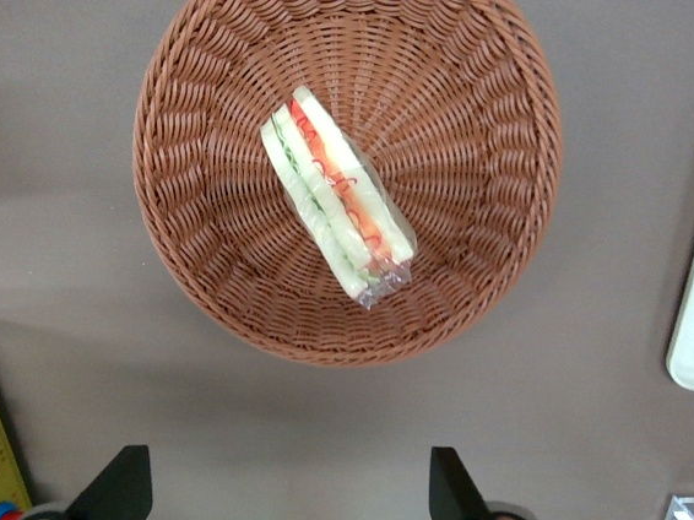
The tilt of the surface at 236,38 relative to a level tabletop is 63°.
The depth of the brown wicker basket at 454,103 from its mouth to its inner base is 43 millimeters.
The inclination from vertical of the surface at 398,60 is 86°.
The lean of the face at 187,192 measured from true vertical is 30°.
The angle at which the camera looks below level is 71°.
